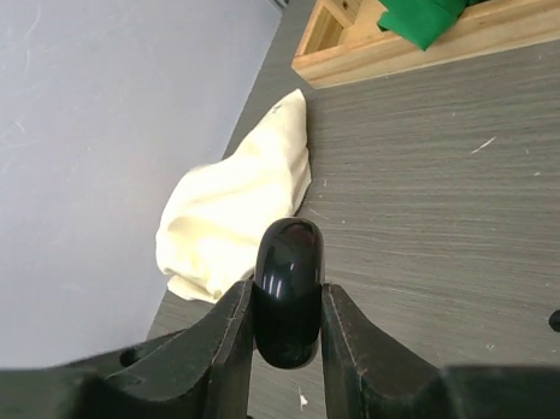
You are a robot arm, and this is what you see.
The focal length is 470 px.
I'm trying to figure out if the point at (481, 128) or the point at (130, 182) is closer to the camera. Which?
It looks like the point at (481, 128) is nearer.
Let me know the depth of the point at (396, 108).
Somewhere near 0.529 m.
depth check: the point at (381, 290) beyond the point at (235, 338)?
Yes.
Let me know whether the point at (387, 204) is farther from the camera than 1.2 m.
No.
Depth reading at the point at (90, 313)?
0.696 m, roughly.
